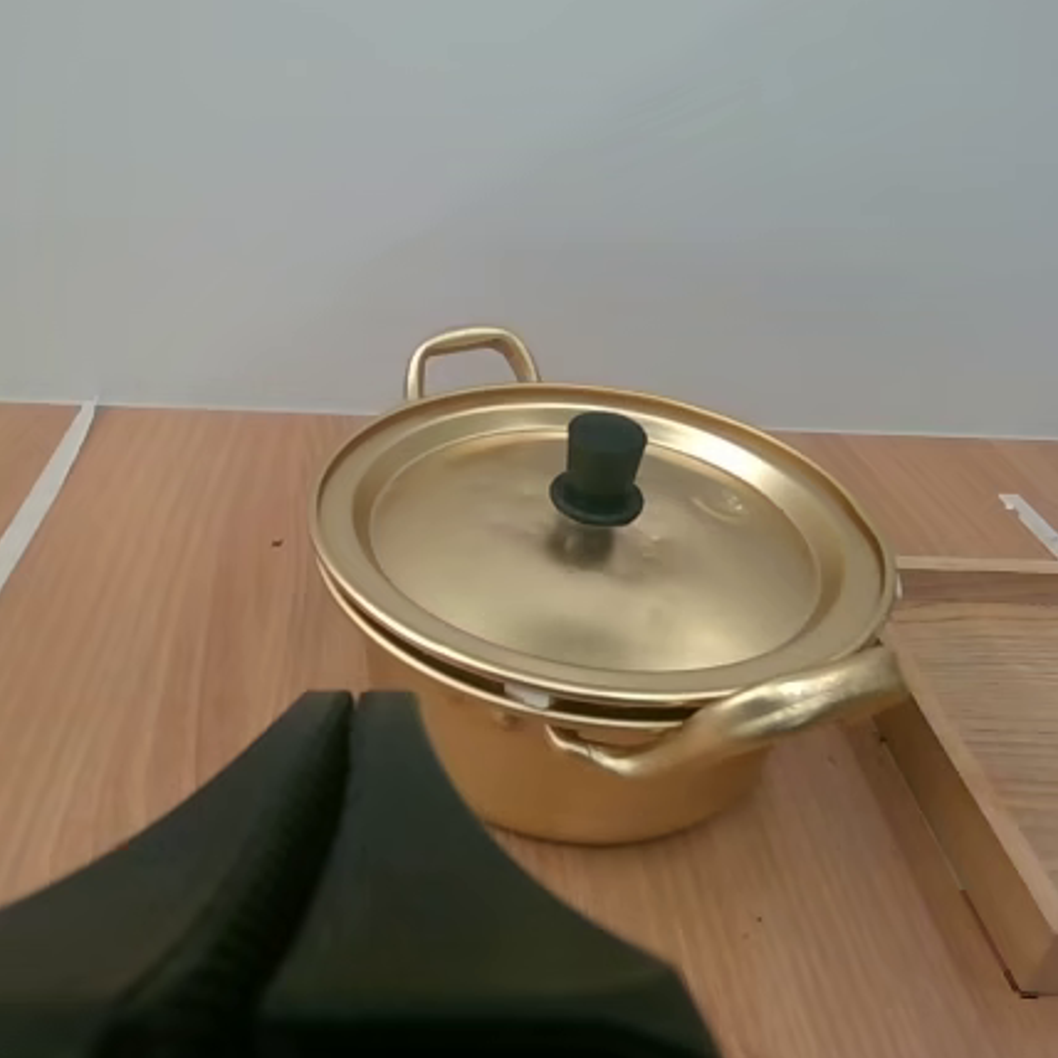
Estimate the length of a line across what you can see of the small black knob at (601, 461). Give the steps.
Actual size ≈ 3.2 cm
Edges: (592, 524), (608, 414)
Size in pixels = sqrt((608 - 592)^2 + (524 - 414)^2) = 111 px
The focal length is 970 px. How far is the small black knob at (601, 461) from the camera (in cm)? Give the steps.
Distance from the camera = focal length * actual size / size in pixels = 970 * 3.2 / 111 = 28.0 cm
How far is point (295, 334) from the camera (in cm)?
47.4
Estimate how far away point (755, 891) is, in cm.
26.5
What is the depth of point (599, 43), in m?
0.405
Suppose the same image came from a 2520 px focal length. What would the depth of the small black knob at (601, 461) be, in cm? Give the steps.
Distance from the camera = focal length * actual size / size in pixels = 2520 * 3.2 / 111 = 72.6 cm
